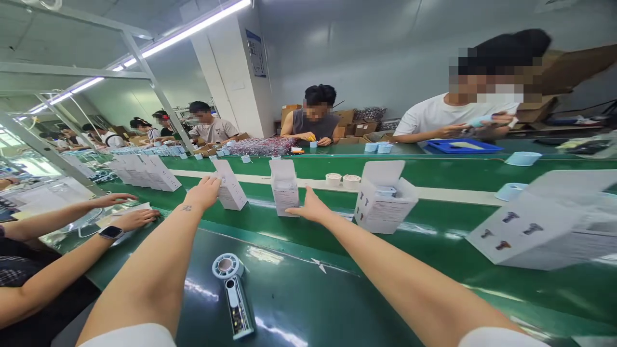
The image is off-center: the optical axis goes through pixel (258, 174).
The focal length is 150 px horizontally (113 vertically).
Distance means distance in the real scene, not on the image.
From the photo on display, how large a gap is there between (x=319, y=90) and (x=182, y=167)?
1477mm

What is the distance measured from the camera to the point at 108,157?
2493 mm

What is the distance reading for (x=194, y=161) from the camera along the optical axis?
1.488m

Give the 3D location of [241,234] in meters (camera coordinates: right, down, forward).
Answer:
(-0.054, 0.249, 0.473)

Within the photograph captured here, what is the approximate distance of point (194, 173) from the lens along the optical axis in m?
0.978

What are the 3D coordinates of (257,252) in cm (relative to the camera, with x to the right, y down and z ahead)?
(-0.5, 27.5, 40.5)

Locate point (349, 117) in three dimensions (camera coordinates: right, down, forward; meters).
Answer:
(1.632, -1.377, 2.736)

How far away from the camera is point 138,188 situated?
39.89 inches

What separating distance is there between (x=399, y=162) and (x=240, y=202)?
48.0cm

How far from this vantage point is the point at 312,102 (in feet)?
3.061

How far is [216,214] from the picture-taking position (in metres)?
0.588

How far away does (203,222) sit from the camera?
54.5 cm

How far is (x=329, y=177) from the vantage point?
0.607m

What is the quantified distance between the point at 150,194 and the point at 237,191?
711mm

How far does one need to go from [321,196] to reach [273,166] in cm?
41.1

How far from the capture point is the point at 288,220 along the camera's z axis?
521mm

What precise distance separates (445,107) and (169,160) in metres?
2.209
